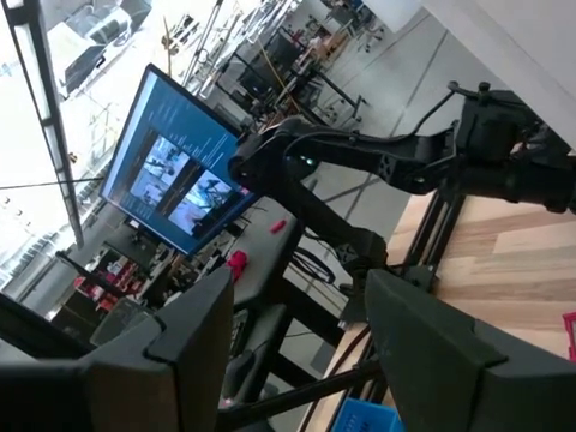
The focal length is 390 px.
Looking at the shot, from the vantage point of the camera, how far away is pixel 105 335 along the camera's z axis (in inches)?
114.99

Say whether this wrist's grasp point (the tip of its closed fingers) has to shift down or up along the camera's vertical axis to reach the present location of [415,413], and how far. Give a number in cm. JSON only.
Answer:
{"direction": "down", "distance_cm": 2.1}

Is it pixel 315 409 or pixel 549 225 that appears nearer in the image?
pixel 549 225

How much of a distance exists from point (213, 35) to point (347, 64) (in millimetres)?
1687

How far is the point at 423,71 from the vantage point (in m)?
4.025

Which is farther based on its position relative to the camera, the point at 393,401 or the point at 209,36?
the point at 209,36

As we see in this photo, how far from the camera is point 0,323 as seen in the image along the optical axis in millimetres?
426

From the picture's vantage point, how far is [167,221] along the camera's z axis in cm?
135.3

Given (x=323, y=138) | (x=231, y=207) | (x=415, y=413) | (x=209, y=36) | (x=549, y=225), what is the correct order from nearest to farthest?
(x=415, y=413)
(x=323, y=138)
(x=549, y=225)
(x=231, y=207)
(x=209, y=36)

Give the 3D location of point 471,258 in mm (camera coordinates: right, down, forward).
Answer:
(314, 73, 691)

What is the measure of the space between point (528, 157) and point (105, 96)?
3888 millimetres

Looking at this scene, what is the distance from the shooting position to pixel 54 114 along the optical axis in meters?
2.764

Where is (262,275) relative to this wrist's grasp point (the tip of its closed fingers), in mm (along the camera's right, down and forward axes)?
(-76, 143, 955)

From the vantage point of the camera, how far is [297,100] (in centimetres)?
457.8

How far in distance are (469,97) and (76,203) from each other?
3.967 meters

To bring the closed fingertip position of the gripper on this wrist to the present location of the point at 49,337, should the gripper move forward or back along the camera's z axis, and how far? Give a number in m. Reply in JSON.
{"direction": "forward", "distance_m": 0.336}

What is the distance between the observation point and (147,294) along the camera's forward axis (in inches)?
134.43

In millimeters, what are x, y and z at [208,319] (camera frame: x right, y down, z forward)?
(-15, 20, 75)

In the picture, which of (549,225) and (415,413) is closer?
(415,413)

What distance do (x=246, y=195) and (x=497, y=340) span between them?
1041 millimetres

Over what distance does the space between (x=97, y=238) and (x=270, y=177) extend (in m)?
3.714

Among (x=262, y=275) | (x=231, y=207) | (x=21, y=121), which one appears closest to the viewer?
(x=262, y=275)

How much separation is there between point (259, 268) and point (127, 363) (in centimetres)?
106.6

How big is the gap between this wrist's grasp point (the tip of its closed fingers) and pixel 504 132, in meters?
0.437

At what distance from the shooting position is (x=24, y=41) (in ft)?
6.297

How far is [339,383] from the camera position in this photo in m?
0.606

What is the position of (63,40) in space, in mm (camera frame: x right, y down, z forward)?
(-1951, -1525, 3256)
